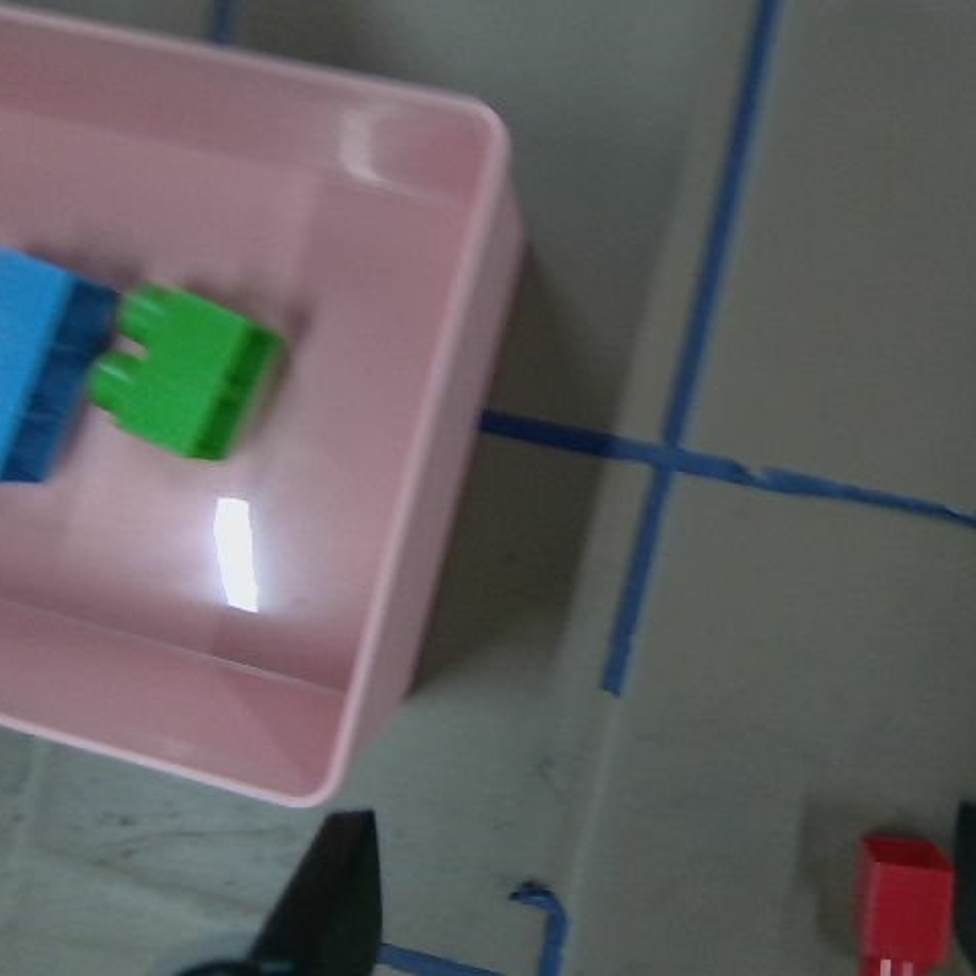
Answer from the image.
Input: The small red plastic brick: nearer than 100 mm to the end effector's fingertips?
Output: no
